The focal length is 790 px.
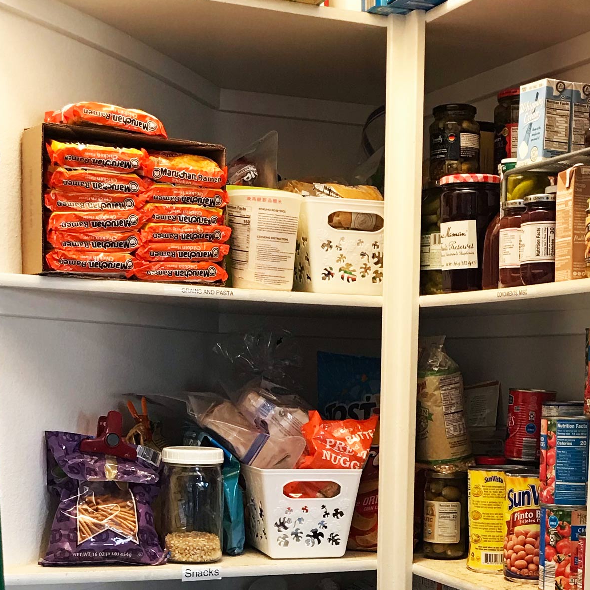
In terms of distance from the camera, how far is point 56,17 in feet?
4.73

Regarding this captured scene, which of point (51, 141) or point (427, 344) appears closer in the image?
point (51, 141)

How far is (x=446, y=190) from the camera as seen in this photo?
1.44 m

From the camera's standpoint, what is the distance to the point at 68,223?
132 cm

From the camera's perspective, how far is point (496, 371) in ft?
5.69

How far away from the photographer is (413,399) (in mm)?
1444

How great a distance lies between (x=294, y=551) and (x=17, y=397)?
57 cm

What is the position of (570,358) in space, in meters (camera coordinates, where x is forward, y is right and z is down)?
(1.55, 0.54, 0.12)

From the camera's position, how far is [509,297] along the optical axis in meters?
1.28

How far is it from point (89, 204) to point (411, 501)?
78cm

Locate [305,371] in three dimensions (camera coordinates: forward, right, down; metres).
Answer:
(1.99, 0.03, 0.19)

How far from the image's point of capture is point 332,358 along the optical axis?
1.80 metres

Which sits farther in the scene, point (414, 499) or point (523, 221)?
point (414, 499)

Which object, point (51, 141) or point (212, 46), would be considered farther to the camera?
point (212, 46)

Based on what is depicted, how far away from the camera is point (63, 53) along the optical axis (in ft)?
4.88

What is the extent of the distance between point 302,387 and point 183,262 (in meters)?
0.63

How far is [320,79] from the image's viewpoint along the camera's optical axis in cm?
184

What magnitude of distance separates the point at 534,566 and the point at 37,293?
0.97m

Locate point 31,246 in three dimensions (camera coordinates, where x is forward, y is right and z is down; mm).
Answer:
(1361, -453, -84)

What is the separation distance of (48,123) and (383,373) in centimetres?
73

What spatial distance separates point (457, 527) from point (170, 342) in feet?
2.41
